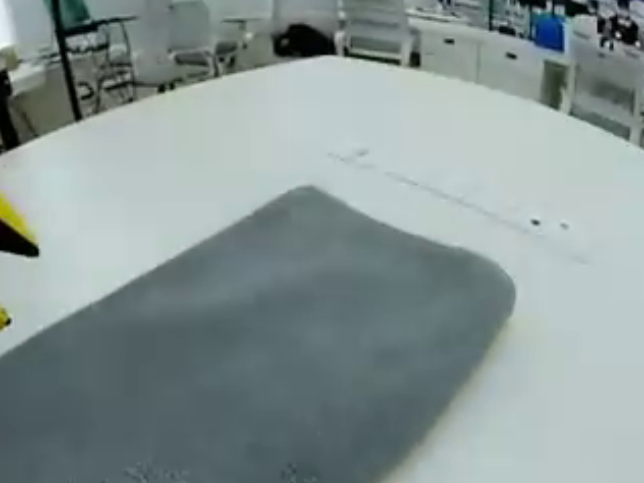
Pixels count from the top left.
Operator: Estimate the true distance between the point at (227, 337) and the point at (363, 198).
Robot: roughly 19.8cm
Operator: Has the point at (227, 337) got more than 10cm of space between it and the camera? Yes or no?
Robot: yes
Operator: Depth check: is the point at (37, 45) in front of the point at (420, 274) from the camera's point of view? Yes or no?
Robot: no
Operator: Camera-to-point at (573, 243) range?
Robot: roughly 34.9cm
Operator: Length of the straight line joining the point at (82, 60) and the point at (117, 113)?
Robot: roughly 162.5cm
Operator: What margin of depth does the point at (82, 60) have over the point at (363, 198)?
Robot: roughly 147.8cm
